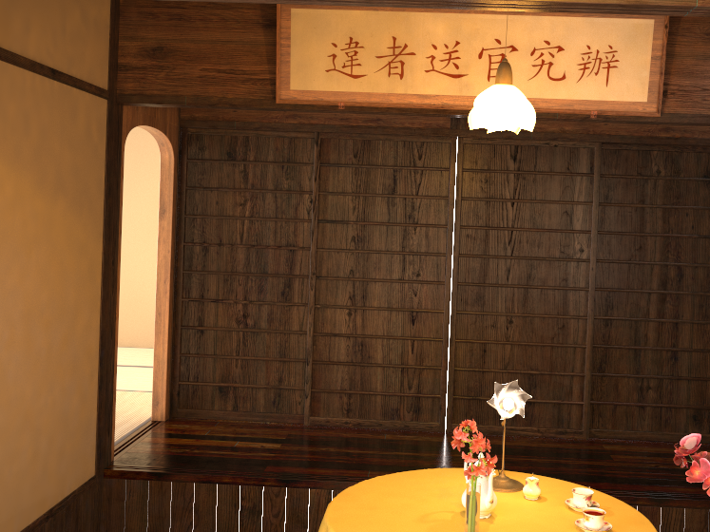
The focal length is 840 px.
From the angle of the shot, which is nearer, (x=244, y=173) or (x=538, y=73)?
(x=538, y=73)

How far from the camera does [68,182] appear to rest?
161 inches

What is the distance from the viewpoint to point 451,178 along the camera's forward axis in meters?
5.63

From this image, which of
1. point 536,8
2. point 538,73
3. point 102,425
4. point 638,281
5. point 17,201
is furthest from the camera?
point 638,281

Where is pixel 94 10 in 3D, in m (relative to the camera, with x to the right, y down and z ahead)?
(-1.31, -1.29, 4.28)

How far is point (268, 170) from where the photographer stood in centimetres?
580

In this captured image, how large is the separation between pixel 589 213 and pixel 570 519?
105 inches

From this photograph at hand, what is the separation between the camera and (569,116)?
440cm

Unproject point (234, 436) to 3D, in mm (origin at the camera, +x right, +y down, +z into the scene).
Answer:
(-768, 1088, 5481)

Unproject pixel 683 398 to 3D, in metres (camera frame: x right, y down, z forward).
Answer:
(2.22, 0.90, 5.63)

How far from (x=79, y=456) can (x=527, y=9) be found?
3336 millimetres

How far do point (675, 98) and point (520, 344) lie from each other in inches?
79.0

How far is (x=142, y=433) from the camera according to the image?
18.0ft

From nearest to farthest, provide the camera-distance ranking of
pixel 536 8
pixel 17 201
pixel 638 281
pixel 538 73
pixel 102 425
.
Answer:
pixel 536 8
pixel 17 201
pixel 538 73
pixel 102 425
pixel 638 281

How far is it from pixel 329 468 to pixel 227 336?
1440 mm

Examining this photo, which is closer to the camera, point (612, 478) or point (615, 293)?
point (612, 478)

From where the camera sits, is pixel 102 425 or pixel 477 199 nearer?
pixel 102 425

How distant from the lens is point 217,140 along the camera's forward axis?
5821 mm

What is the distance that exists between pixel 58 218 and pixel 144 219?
192 inches

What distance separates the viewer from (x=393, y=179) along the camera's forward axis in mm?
5683

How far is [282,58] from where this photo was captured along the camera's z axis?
4470mm

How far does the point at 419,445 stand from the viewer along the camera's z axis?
17.7 ft

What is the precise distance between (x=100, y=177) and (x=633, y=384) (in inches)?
144
